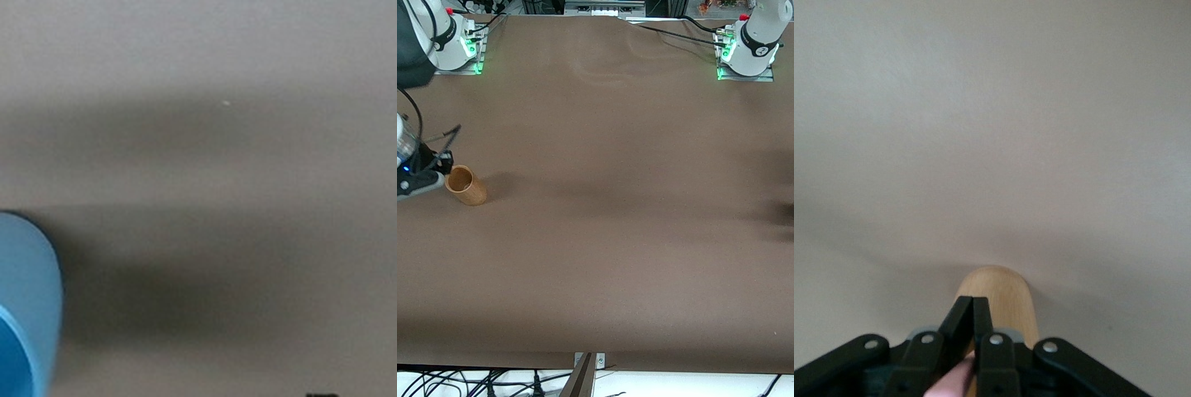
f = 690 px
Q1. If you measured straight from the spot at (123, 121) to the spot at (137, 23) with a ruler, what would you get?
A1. My estimate is 4.3 cm.

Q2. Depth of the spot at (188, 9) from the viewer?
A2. That's 28.5 cm.

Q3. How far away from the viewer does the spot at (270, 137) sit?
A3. That's 30.3 cm.

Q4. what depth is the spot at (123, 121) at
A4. Depth: 29.8 cm.

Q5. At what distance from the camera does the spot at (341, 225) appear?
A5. The camera is 31.7 cm from the spot at (341, 225).

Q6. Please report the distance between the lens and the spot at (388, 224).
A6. It's 31.8 cm away.

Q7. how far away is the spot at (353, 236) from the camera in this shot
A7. I'd say 31.9 cm.

